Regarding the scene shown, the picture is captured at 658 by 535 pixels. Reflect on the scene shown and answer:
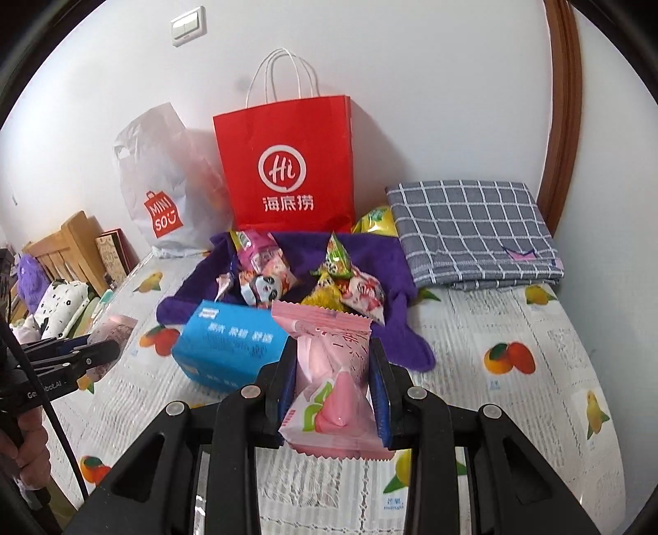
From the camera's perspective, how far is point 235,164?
388mm

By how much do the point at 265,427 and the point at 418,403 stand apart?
4.9cm

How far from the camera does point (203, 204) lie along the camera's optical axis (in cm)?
43.0

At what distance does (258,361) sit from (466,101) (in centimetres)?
55.3

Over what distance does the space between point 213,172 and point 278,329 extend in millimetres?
391

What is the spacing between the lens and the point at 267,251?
0.379 metres

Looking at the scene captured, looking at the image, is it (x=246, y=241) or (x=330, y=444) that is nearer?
(x=330, y=444)

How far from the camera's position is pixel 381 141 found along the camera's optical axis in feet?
1.445

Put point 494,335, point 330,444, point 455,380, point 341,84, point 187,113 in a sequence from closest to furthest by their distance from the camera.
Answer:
1. point 330,444
2. point 455,380
3. point 494,335
4. point 341,84
5. point 187,113

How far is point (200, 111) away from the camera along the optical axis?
1.331 feet

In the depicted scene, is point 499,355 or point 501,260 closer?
point 499,355

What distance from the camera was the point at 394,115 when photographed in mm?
402

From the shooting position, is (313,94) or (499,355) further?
(313,94)

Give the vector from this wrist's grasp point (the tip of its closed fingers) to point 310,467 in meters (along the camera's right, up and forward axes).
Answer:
(-0.023, -0.136, 0.057)

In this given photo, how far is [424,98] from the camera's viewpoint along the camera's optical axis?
36.9cm

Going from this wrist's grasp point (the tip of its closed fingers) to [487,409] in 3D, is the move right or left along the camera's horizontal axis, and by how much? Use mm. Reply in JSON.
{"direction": "right", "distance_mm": 49}

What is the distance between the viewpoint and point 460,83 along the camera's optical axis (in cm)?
33.2

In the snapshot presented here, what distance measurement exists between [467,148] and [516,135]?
0.434 feet

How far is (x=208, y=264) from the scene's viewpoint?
407mm

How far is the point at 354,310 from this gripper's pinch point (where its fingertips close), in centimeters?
17.4

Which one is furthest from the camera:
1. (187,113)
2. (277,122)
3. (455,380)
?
(187,113)

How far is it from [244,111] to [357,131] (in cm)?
21.7

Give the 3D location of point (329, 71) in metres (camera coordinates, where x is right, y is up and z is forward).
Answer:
(-0.010, 0.387, 0.355)

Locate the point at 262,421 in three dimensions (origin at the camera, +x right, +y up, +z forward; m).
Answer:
(-0.023, -0.045, 0.069)

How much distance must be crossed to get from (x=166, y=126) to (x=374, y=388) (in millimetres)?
510

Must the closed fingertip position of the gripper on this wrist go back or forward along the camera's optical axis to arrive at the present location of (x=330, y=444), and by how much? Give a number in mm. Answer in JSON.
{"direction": "back", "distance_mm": 58}

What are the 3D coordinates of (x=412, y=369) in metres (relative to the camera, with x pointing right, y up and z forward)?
(0.088, -0.100, 0.262)
